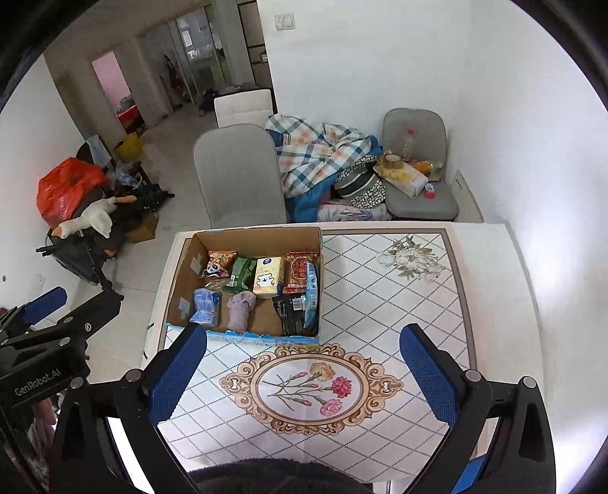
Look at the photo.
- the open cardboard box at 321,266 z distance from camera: 45.2 centimetres
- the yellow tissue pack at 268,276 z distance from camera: 52.0 centimetres
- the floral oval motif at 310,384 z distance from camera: 43.7 centimetres
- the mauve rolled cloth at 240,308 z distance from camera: 49.2 centimetres
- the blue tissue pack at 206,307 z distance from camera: 50.0 centimetres
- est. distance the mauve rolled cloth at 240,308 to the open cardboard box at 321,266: 19.9 centimetres
